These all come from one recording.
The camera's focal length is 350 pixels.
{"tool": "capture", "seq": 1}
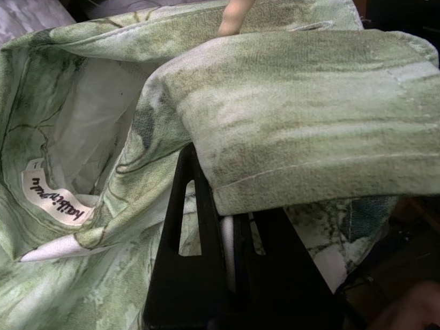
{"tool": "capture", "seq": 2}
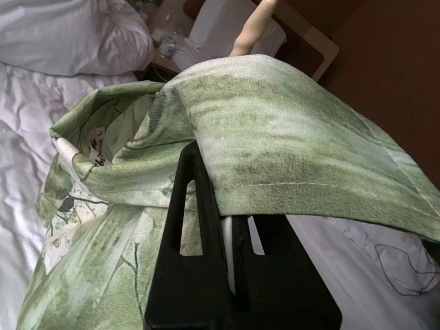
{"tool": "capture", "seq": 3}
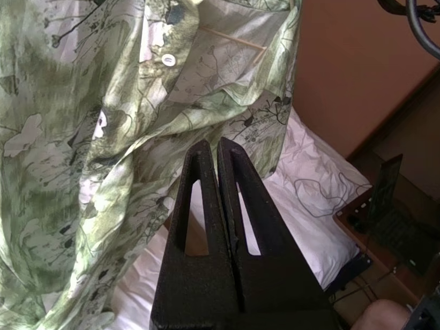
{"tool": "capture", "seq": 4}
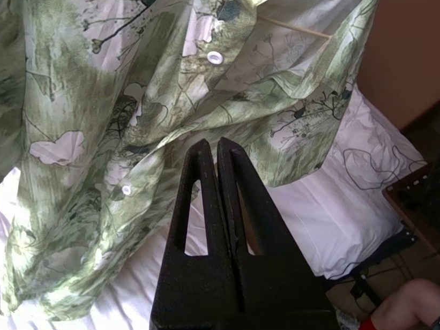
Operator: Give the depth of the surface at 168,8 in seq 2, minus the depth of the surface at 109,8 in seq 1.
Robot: 40.8cm
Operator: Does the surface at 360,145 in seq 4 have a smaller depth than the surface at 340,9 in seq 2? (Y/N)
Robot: Y
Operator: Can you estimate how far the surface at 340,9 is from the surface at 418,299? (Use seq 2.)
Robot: 214.0cm
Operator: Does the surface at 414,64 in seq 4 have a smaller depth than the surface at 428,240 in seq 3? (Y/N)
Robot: N
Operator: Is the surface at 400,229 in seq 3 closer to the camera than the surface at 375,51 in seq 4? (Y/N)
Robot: Y
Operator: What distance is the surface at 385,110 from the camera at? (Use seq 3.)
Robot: 235.7cm
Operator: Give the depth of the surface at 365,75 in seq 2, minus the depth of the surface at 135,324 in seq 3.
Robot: 180.1cm
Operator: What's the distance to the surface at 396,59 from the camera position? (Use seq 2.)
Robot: 239.2cm
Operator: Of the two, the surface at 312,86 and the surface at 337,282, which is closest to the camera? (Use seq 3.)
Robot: the surface at 337,282
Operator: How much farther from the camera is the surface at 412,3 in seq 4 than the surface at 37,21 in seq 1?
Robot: 135.0cm
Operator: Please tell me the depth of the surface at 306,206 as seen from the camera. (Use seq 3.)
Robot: 150.0cm
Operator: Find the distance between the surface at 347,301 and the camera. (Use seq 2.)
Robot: 109.4cm
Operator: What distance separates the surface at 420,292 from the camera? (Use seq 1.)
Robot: 105.3cm
